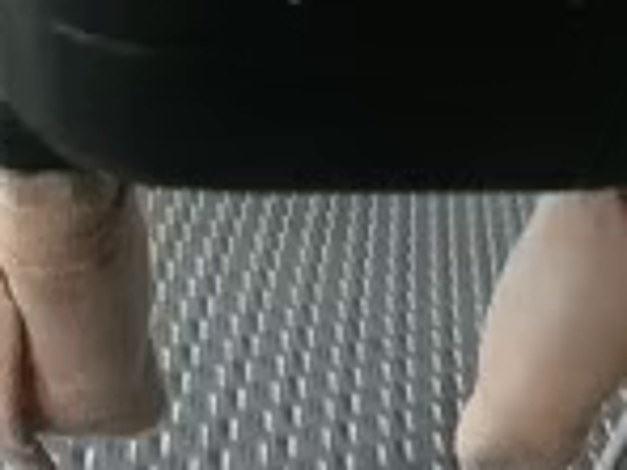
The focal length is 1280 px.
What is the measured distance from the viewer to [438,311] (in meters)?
0.544

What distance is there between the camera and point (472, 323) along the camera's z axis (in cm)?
54.1

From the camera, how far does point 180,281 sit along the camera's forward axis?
1.636 ft

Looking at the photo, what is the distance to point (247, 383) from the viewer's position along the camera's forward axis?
1.458ft

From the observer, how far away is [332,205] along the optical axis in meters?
0.611

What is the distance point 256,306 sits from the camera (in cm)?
49.9

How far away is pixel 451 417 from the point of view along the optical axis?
46.8 cm
